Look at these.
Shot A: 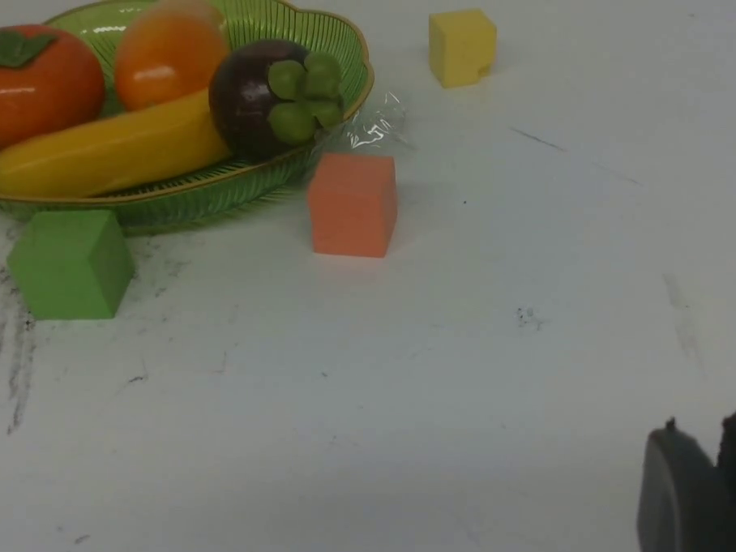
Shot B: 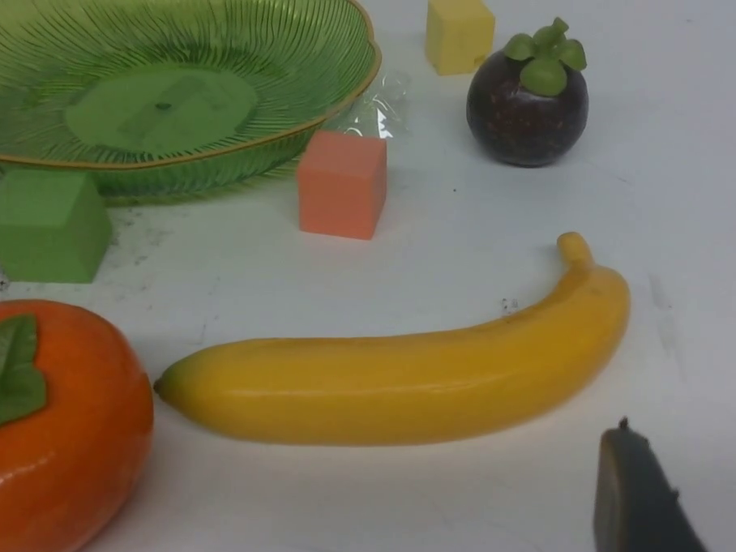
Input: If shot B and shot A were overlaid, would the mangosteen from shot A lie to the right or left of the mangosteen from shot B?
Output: Left.
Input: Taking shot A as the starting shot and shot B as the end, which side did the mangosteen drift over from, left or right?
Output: Left.
